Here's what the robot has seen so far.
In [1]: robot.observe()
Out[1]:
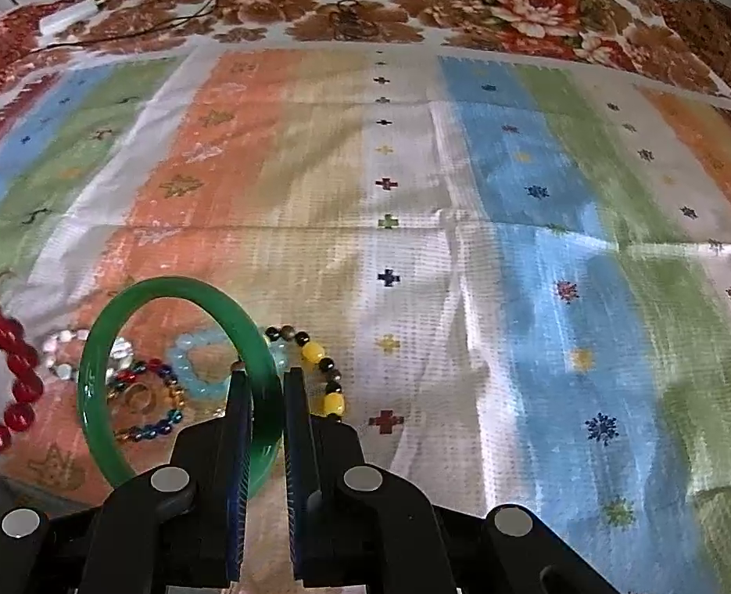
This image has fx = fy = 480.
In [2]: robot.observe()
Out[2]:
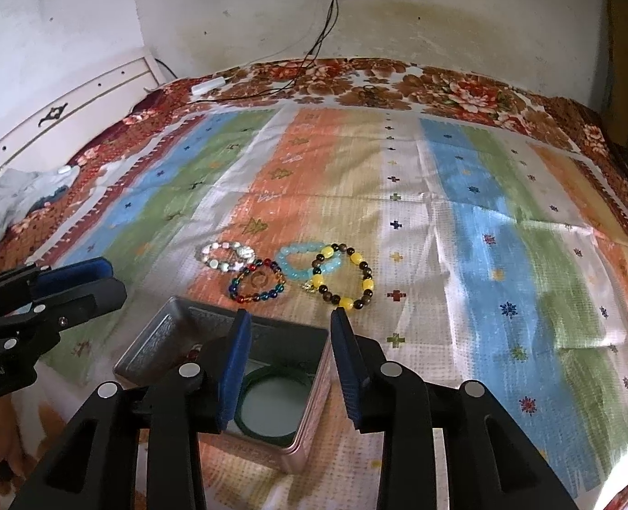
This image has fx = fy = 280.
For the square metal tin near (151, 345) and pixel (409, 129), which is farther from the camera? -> I'd go with pixel (409, 129).
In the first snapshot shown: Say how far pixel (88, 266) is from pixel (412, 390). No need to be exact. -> It comes to 0.27 meters.
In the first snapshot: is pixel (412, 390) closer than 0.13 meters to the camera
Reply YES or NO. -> NO
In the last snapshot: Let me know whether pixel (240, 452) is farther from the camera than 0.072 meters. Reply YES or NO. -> YES
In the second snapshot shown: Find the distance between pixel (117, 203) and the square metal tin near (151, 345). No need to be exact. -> Around 0.41 meters, point to point.
